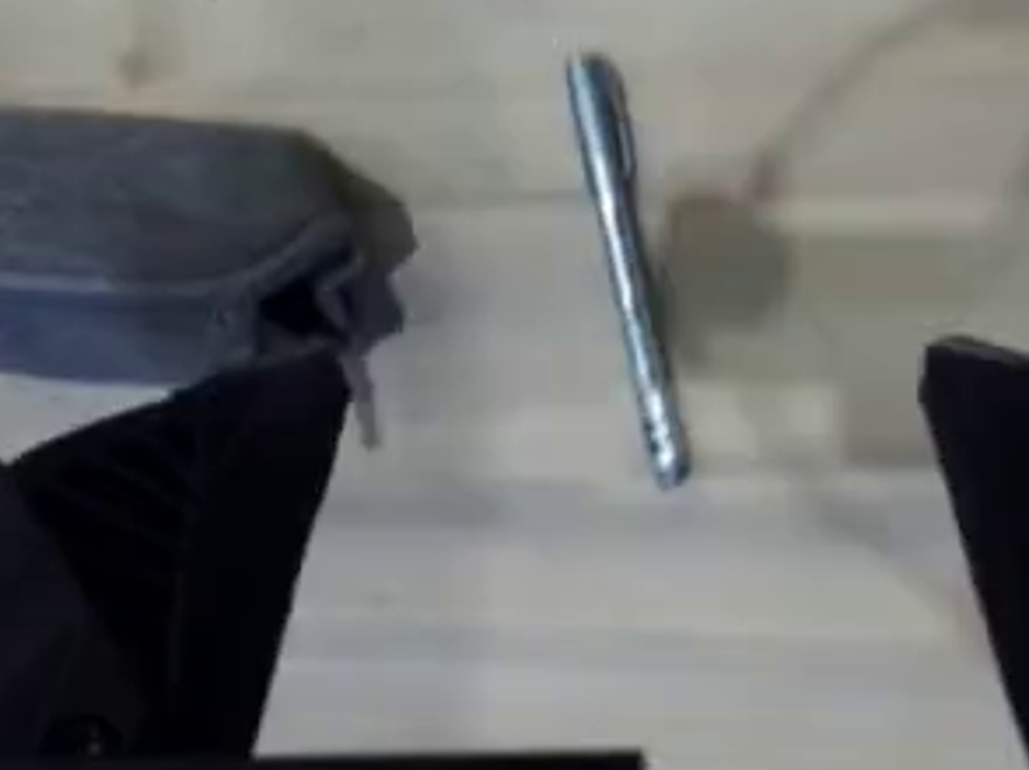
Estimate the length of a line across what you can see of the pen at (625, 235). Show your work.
Real size: about 13.9 cm
Endpoints: (589, 55), (675, 484)
Apparent size = sqrt((675 - 589)^2 + (484 - 55)^2) = 438 px
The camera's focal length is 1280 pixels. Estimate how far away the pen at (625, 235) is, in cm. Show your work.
Depth = focal length * real size / apparent size = 1280 * 13.9 / 438 = 40.6 cm
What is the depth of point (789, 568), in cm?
41.7
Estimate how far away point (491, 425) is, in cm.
43.1
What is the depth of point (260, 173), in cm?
39.7
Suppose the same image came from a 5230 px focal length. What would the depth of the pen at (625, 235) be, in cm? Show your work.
Depth = focal length * real size / apparent size = 5230 * 13.9 / 438 = 166.0 cm
